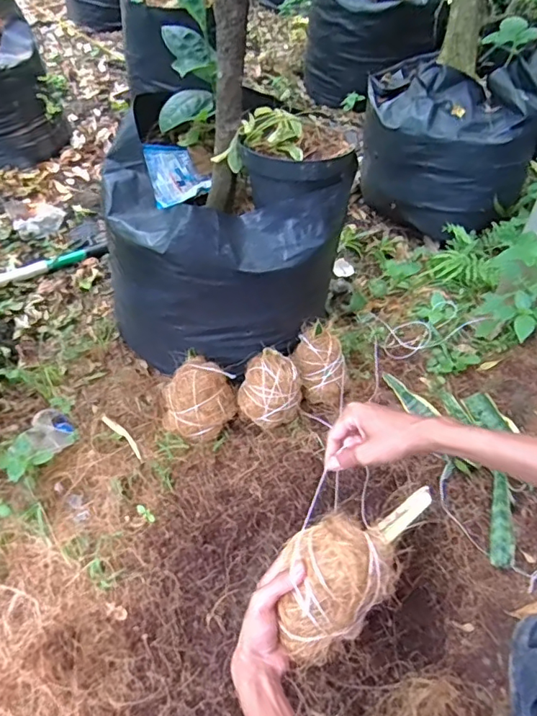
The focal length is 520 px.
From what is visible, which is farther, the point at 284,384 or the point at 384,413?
the point at 284,384

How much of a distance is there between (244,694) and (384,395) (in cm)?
47.1

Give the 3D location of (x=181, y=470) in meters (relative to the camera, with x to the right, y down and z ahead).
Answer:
(-0.122, 0.158, 0.734)

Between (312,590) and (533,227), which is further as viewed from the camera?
(533,227)

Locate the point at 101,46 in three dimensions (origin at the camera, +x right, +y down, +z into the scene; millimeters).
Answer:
(-497, -925, 1557)

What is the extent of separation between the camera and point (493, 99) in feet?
3.162

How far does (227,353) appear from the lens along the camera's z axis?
2.439ft

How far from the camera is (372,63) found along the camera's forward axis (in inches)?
49.75

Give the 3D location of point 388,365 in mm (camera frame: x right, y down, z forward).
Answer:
(196, 12, 859)

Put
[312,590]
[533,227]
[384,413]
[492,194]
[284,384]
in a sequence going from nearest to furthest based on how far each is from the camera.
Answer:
[312,590] → [384,413] → [284,384] → [533,227] → [492,194]

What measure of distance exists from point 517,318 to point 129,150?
1.996ft

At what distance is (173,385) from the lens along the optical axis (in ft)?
2.357

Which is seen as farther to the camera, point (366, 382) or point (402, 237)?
point (402, 237)

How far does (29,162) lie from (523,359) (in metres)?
1.086

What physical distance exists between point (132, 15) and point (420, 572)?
1.240 m

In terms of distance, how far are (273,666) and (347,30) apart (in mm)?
1334

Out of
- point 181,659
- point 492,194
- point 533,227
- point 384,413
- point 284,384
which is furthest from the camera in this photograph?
point 492,194

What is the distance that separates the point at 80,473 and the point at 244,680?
1.180 feet

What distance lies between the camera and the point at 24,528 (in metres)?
0.649

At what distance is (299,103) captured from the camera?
4.665 feet

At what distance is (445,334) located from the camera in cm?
89.7

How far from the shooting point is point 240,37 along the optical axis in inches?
22.59

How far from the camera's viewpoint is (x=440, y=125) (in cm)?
92.5
